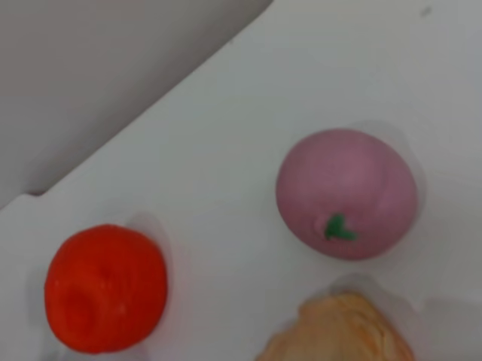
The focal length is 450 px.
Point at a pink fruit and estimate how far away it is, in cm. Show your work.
Position in the image: (346, 193)
Edges: (285, 157), (407, 230)
Size in pixels = sqrt((407 - 285)^2 + (230 - 157)^2) = 142 px
Actual size: about 6.6 cm
Distance = focal length * actual size / size in pixels = 450 * 6.6 / 142 = 20.9 cm
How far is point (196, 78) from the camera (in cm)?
35.3
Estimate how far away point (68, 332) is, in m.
0.297
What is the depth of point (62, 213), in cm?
44.1
